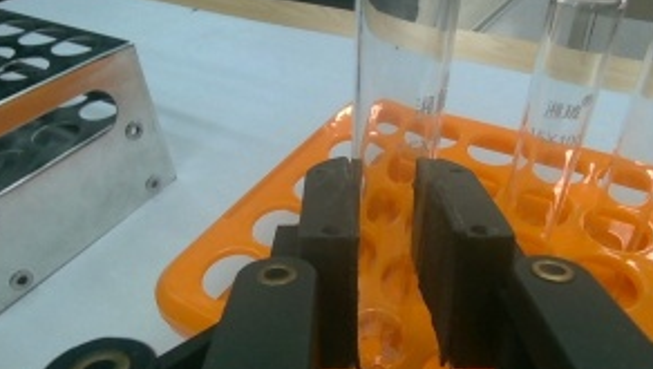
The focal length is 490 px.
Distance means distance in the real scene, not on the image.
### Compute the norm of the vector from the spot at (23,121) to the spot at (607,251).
199 millimetres

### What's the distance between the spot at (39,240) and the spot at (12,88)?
60 millimetres

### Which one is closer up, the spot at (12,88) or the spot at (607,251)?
The spot at (607,251)

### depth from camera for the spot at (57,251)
207 millimetres

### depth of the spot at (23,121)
182 millimetres

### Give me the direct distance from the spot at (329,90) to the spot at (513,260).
257 millimetres

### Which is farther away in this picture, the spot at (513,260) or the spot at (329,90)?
The spot at (329,90)

